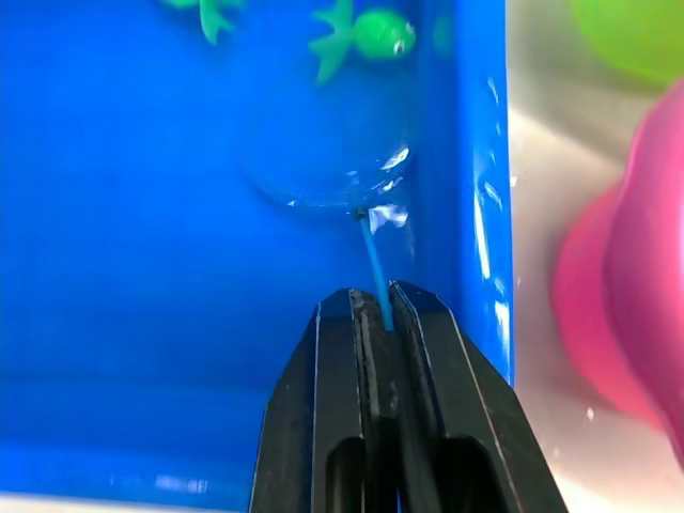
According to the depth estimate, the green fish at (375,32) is 0.150m from the camera.
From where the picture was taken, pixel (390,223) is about 0.136m away.
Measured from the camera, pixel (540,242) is 0.154m away.
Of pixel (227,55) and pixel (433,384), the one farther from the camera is pixel (227,55).
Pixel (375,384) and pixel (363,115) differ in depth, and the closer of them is pixel (375,384).
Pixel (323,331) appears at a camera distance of 0.070m.
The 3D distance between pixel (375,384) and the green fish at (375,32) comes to 0.132m.
